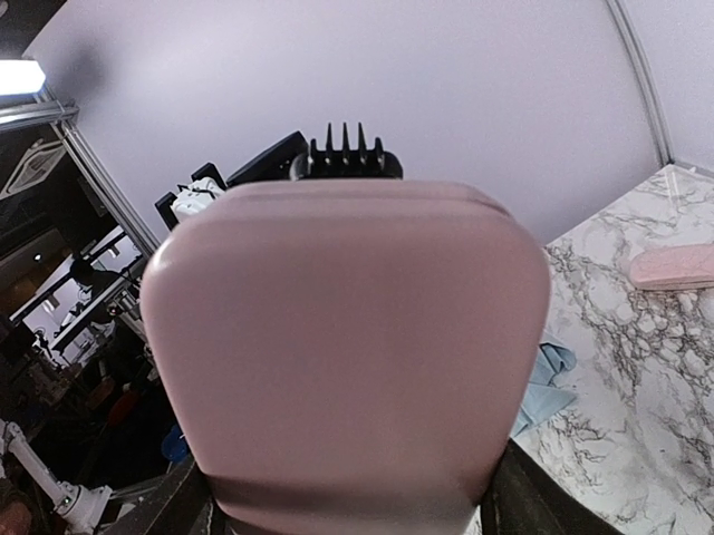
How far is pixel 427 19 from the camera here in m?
0.549

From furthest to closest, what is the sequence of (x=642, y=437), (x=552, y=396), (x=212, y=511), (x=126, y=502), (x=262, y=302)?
1. (x=126, y=502)
2. (x=552, y=396)
3. (x=642, y=437)
4. (x=212, y=511)
5. (x=262, y=302)

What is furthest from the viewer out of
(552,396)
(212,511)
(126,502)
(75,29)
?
(126,502)

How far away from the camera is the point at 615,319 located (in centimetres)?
43.1

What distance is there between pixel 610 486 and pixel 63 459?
11.110ft

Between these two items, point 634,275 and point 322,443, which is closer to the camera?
point 322,443

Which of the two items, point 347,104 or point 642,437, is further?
point 347,104

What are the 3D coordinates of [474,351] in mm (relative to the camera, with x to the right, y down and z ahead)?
(21, 15, 62)

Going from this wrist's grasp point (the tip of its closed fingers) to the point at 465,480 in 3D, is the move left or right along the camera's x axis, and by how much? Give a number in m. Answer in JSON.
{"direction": "right", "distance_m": 0.026}

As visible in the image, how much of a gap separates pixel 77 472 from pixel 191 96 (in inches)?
121.27

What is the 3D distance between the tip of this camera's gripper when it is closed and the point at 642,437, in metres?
0.381

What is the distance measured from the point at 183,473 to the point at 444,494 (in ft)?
0.198

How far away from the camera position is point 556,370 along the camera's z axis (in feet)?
1.418

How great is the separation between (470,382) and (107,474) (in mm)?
3012

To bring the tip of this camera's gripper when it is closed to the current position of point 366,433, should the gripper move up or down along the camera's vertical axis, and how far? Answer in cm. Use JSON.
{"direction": "up", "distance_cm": 2.0}

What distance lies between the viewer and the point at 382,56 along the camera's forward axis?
576 millimetres

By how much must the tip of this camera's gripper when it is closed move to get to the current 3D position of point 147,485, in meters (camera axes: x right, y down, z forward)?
(-0.444, 0.437, 0.584)

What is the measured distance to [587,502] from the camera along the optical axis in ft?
0.905

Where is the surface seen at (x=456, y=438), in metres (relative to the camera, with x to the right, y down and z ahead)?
(0.022, 0.035, 0.070)

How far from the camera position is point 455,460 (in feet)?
0.241

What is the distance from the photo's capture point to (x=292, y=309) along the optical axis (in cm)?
5.7

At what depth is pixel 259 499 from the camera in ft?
0.250

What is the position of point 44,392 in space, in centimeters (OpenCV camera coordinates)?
(-242.8, 102.5, 229.7)

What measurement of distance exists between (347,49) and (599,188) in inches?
22.35

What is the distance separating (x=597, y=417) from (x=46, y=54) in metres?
1.075

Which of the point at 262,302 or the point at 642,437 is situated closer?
the point at 262,302

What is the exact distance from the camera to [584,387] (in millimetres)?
387
